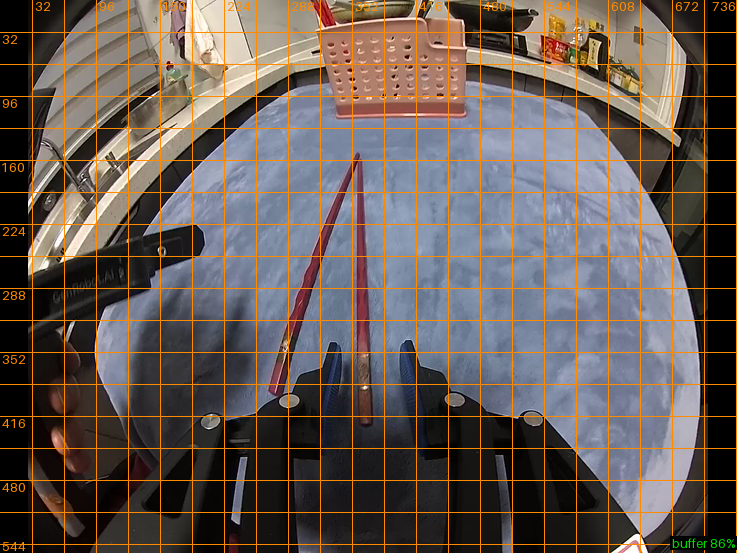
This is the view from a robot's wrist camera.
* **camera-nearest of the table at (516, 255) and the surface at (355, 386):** The surface at (355, 386).
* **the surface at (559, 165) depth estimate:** 22.0 centimeters.
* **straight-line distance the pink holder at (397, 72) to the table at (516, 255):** 26.4 centimeters.
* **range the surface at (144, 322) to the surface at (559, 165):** 47.6 centimeters.
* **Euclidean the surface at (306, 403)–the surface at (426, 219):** 16.1 centimeters.
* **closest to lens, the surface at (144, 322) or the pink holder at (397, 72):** The surface at (144, 322).
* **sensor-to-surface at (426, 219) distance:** 19.7 centimeters.
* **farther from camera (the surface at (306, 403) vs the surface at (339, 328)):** The surface at (339, 328).
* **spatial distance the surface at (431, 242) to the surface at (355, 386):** 11.1 centimeters.
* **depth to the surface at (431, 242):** 18.5 centimeters.
